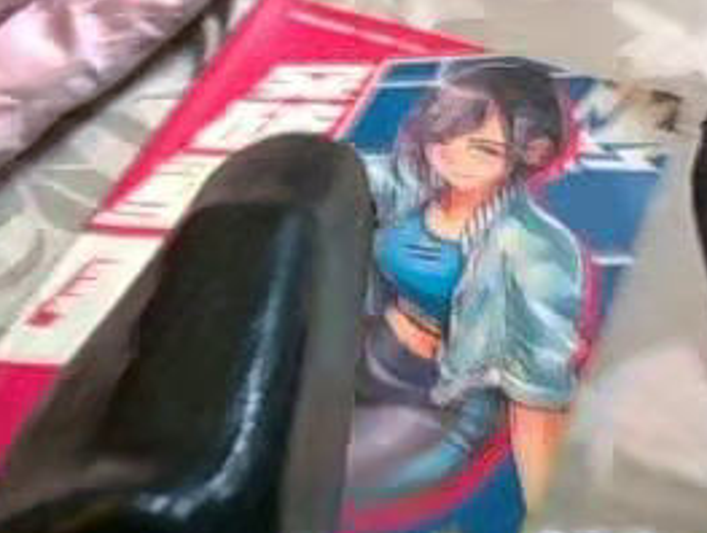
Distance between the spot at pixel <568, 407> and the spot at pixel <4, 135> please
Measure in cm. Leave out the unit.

18.1

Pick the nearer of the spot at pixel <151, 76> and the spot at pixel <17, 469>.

spot at pixel <17, 469>

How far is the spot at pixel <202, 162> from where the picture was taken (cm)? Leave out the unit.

31.2

